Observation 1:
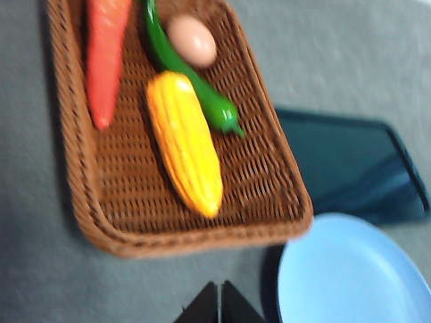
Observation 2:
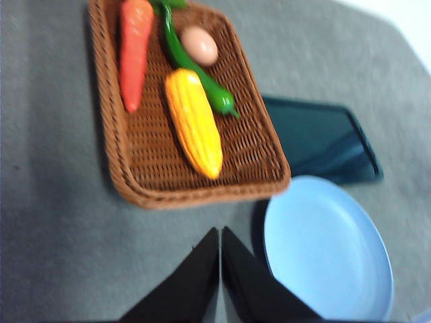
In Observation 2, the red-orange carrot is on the left.
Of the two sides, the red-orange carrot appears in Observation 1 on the left.
